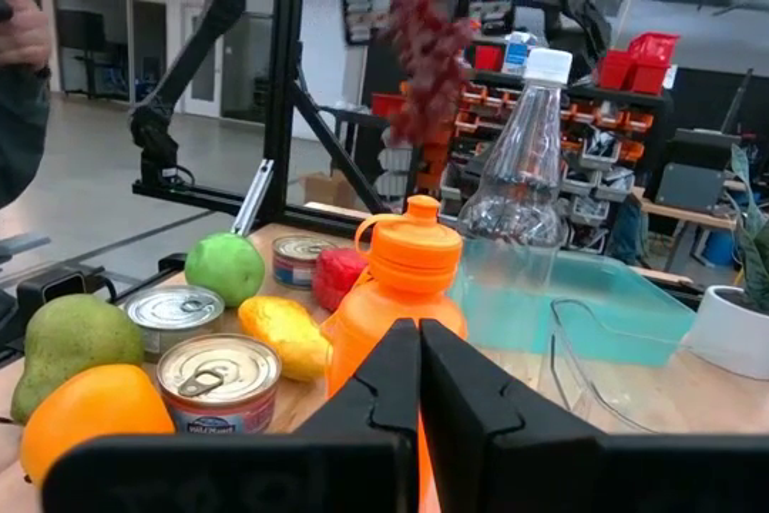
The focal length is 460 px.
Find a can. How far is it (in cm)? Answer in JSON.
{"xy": [220, 369], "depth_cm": 33.3}
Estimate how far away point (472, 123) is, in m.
2.24
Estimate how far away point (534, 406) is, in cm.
6.4
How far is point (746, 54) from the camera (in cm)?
397.7
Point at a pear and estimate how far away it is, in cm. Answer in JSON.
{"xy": [84, 335], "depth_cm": 31.7}
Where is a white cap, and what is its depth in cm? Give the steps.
Pixel: (548, 63)
Opposite edges: (526, 62), (570, 68)
Apparent size = sqrt((570 - 526)**2 + (68 - 62)**2) = 44 px
True size ~ 3.1 cm
Depth = focal length * true size / apparent size = 460 * 3.1 / 44 = 32.4 cm
